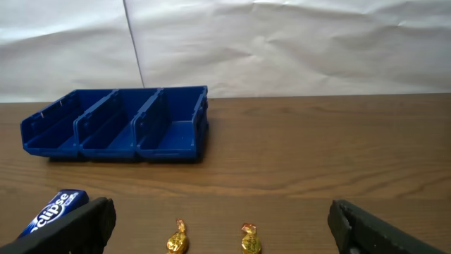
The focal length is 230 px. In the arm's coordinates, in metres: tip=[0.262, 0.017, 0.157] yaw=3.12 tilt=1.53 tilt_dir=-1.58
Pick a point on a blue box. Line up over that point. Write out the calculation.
Blue box: pixel (52, 210)
Where the gripper would land: below the image
Gap right in the image: about -0.228 m
Gap up in the image: about 0.118 m
Image right, in the arm's axes = (cos(yaw), sin(yaw)) = (cos(3.12), sin(3.12)) = (-1.000, 0.022)
Image up, in the arm's axes = (-sin(yaw), cos(yaw)) = (-0.022, -1.000)
Move = gap right * image right + gap up * image up = -0.228 * (-1.000, 0.022) + 0.118 * (-0.022, -1.000) = (0.225, -0.123) m
Goal = tip + move = (0.262, 0.017) + (0.225, -0.123) = (0.487, -0.106) m
Distance to move = sqrt(0.225^2 + (-0.123)^2) = 0.256 m
Lined up before moving (within 0.02 m)? 0.256 >= 0.02, so no
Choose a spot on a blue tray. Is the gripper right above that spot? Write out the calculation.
Blue tray: pixel (113, 137)
Where the gripper would land: below the image
Gap right in the image: about -0.240 m
Gap up in the image: about 0.310 m
Image right, in the arm's axes = (cos(yaw), sin(yaw)) = (cos(3.12), sin(3.12)) = (-1.000, 0.022)
Image up, in the arm's axes = (-sin(yaw), cos(yaw)) = (-0.022, -1.000)
Move = gap right * image right + gap up * image up = -0.240 * (-1.000, 0.022) + 0.310 * (-0.022, -1.000) = (0.233, -0.315) m
Goal = tip + move = (0.262, 0.017) + (0.233, -0.315) = (0.495, -0.298) m
Distance to move = sqrt(0.233^2 + (-0.315)^2) = 0.392 m
Lined up (within 0.02 m)? 0.392 >= 0.02, so no
